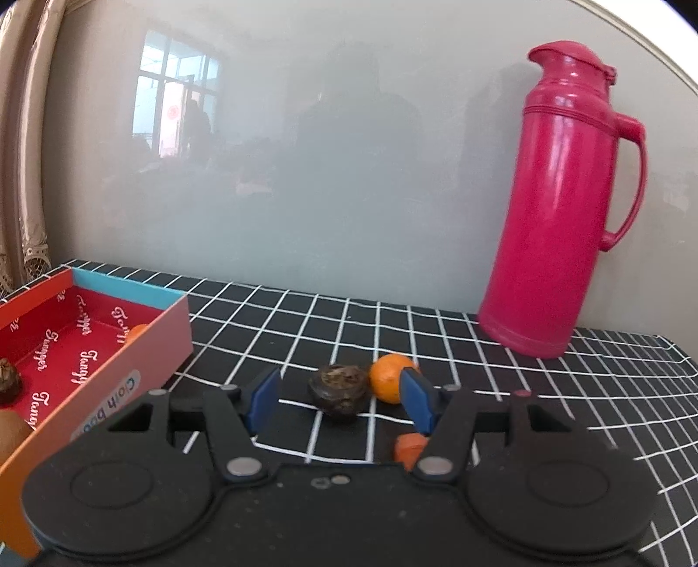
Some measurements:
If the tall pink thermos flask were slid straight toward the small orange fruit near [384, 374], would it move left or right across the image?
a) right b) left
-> b) left
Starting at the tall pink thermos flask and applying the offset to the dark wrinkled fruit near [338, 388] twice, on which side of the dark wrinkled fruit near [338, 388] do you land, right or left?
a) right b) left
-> b) left
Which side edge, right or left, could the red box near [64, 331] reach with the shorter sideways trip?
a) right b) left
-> b) left
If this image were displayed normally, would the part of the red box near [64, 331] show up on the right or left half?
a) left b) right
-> a) left
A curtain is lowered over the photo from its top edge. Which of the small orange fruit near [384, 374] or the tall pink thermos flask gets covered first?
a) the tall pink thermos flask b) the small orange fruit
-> a) the tall pink thermos flask
